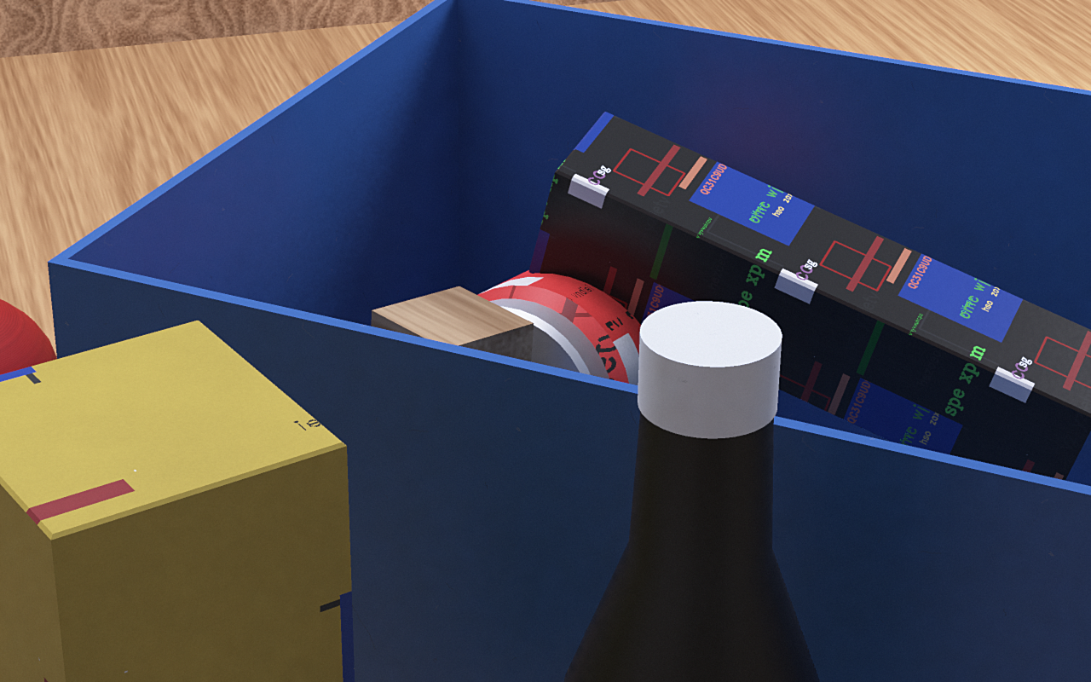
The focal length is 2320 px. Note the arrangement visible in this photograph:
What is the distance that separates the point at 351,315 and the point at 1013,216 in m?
0.237

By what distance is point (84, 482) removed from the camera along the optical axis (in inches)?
19.16

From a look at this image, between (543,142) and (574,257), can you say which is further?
(543,142)

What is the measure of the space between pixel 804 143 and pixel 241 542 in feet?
1.268

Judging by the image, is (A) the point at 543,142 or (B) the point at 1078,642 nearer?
(B) the point at 1078,642

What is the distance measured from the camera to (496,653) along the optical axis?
65.0 centimetres

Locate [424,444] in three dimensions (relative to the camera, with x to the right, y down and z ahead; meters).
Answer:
(-0.033, 0.028, 0.629)

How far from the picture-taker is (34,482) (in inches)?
19.15

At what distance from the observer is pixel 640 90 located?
849 millimetres

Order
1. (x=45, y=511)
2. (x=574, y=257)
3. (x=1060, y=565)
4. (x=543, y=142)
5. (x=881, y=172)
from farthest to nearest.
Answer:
(x=543, y=142) → (x=881, y=172) → (x=574, y=257) → (x=1060, y=565) → (x=45, y=511)

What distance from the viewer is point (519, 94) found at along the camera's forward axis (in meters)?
0.871

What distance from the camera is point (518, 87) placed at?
87.0 cm

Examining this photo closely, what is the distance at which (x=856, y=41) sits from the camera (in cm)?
130.8

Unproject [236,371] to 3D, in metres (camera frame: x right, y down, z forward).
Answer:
(-0.071, 0.007, 0.530)

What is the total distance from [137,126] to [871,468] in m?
0.692

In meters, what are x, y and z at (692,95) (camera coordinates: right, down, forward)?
(0.053, -0.089, 0.841)

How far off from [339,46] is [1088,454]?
1.928 feet

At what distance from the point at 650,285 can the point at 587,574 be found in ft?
0.449

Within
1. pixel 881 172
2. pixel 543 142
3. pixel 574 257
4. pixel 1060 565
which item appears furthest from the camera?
pixel 543 142

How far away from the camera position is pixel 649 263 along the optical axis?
2.392 ft

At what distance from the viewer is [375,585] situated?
0.658 metres

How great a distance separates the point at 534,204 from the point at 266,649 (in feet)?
1.310
